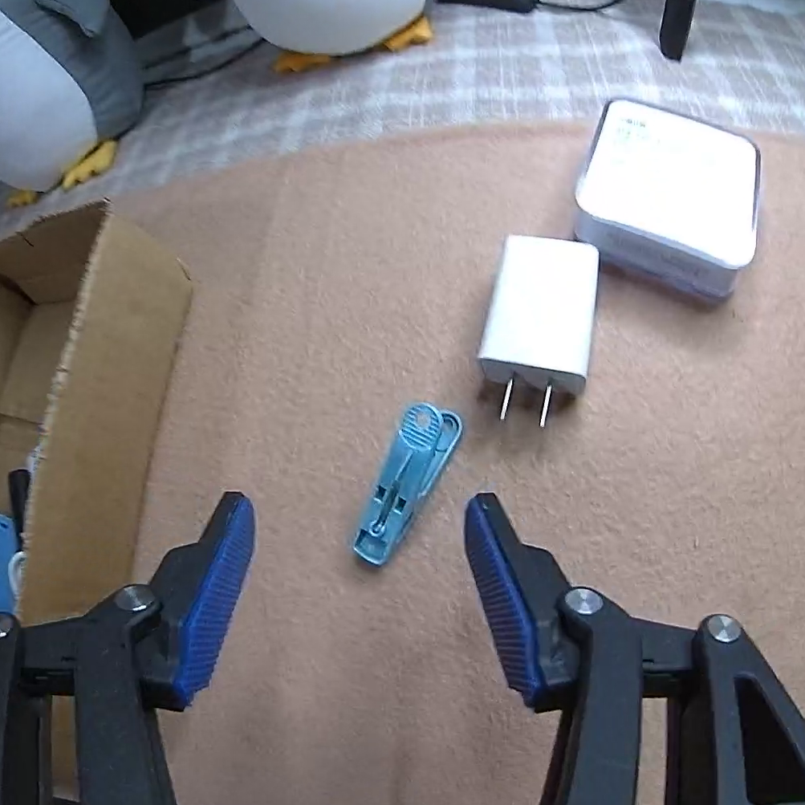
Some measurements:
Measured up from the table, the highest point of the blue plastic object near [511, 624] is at 8.5 cm.
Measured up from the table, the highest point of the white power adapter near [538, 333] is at 2.3 cm.
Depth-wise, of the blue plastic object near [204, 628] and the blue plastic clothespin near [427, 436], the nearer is the blue plastic object.
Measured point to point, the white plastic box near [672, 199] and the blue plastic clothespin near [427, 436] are 11.9 cm apart.
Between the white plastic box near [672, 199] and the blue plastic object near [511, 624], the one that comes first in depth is the blue plastic object.
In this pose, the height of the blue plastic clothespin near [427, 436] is 2.8 cm.
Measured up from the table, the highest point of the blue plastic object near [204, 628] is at 10.1 cm.
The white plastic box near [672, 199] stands 2.6 cm high.
